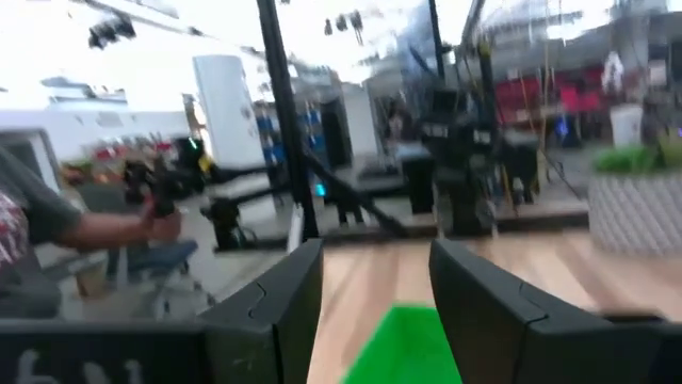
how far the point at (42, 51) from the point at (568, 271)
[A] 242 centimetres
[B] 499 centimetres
[B] 499 centimetres
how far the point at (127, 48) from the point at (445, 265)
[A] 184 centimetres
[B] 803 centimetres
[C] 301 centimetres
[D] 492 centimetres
[D] 492 centimetres
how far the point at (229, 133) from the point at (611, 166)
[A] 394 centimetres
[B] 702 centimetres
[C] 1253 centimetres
[A] 394 centimetres
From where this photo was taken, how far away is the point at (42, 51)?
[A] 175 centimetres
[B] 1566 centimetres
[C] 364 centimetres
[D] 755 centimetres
[C] 364 centimetres
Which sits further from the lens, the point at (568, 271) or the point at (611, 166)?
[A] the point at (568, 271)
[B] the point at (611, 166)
[B] the point at (611, 166)
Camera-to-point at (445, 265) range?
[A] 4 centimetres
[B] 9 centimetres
[B] 9 centimetres
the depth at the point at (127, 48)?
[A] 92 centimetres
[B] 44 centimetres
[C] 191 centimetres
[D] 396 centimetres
[D] 396 centimetres
